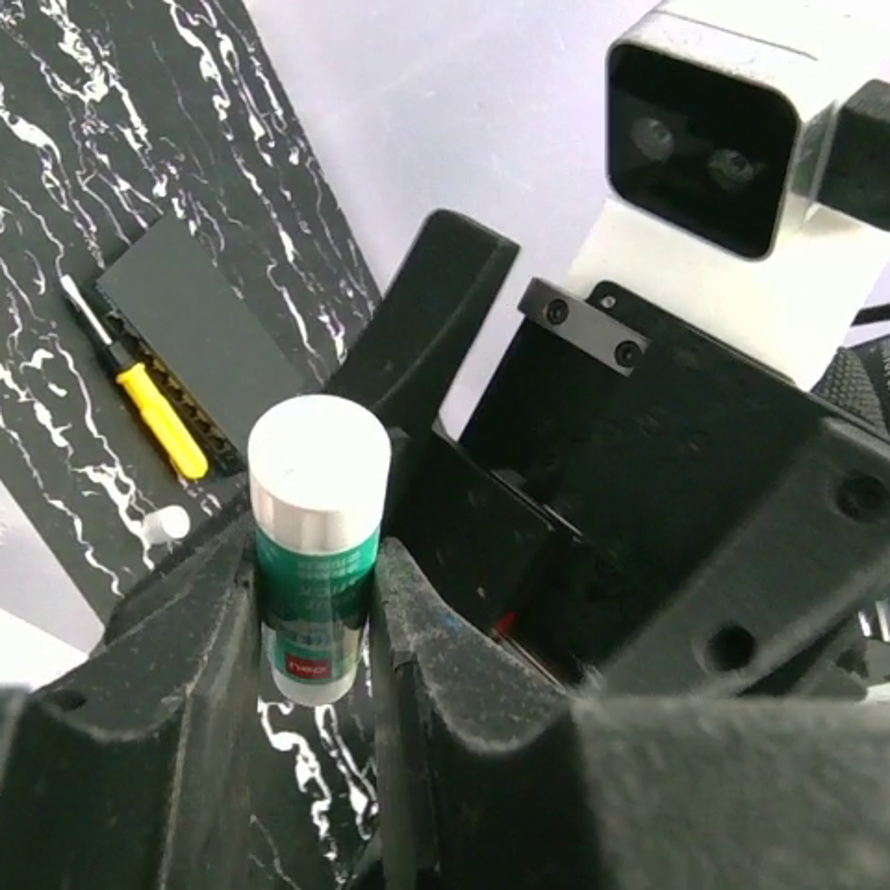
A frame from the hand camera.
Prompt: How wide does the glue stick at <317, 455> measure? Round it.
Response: 2 centimetres

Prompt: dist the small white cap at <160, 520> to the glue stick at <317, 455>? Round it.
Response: 39 centimetres

